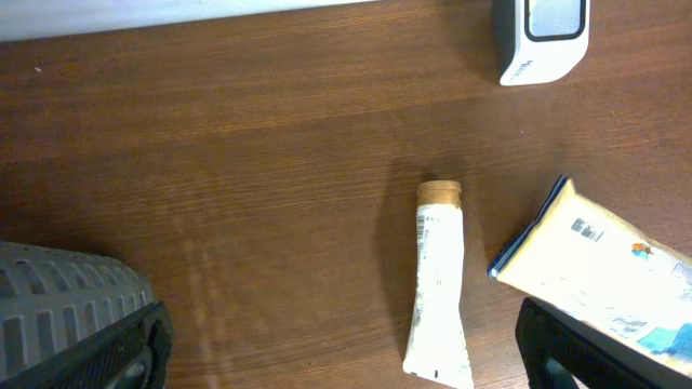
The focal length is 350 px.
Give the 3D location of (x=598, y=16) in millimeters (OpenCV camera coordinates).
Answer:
(346, -248, 480)

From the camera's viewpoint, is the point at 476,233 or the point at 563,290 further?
the point at 476,233

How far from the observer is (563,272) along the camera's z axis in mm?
353

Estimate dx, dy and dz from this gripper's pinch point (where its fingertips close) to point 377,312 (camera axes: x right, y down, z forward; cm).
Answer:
(3.5, 10.0, 30.5)

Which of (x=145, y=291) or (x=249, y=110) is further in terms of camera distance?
(x=249, y=110)

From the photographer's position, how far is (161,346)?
89 mm

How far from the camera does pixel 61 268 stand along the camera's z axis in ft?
0.846

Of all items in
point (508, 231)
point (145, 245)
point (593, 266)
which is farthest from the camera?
point (508, 231)

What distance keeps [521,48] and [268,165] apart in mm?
319

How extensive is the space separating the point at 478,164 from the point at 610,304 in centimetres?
20.0

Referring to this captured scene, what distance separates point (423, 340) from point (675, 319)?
25.0 cm

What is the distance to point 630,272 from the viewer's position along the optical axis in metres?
0.345

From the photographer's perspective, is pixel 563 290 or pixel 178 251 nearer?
pixel 563 290

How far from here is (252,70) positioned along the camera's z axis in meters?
0.434

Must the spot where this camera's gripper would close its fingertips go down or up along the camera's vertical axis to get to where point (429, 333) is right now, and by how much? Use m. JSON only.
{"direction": "down", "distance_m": 0.109}

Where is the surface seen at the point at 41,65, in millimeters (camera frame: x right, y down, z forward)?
(-367, -156, 416)

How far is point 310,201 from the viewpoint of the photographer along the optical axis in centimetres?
41.5

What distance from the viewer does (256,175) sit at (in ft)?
1.361

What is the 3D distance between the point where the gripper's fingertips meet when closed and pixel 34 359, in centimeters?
21.1

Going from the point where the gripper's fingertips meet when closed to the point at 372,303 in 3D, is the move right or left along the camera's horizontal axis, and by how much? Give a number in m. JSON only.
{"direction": "right", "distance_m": 0.029}

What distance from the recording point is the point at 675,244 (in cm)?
43.8

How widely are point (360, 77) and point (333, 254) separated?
223 mm

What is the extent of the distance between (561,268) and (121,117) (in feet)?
1.696

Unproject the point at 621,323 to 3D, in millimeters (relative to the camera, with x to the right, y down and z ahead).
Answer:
(281, 132, 357)

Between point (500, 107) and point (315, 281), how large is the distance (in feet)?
1.044

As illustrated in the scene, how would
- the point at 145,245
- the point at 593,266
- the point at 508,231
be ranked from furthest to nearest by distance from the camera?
the point at 508,231 → the point at 145,245 → the point at 593,266

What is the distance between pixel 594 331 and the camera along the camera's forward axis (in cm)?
7.3
